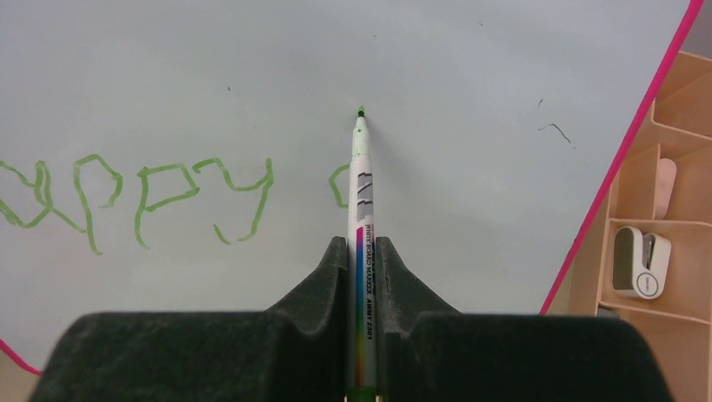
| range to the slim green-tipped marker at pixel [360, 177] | 16 centimeters |
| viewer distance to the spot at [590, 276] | 34 centimeters |
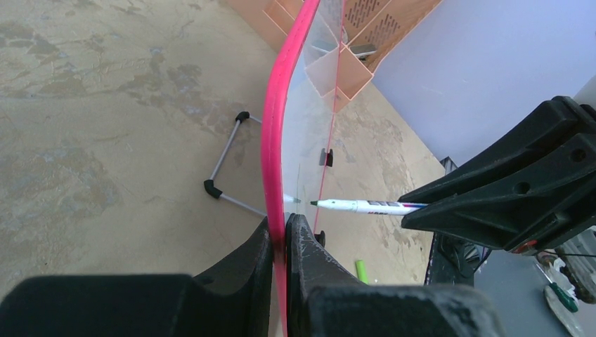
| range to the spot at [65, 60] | 32 centimeters |
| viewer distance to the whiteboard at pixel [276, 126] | 10 centimeters |
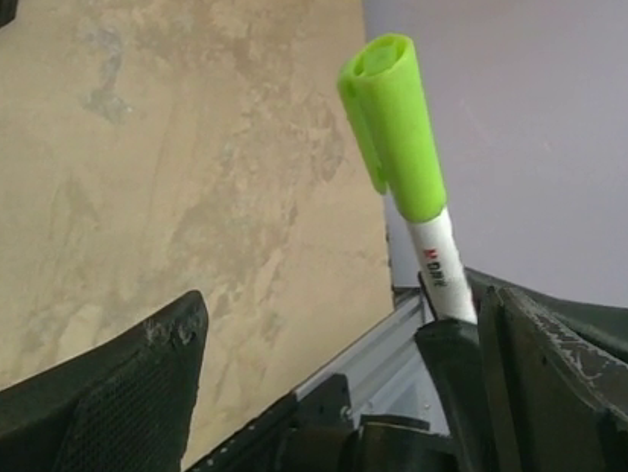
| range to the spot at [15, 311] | 36 centimeters |
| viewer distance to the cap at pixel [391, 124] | 12 centimeters |
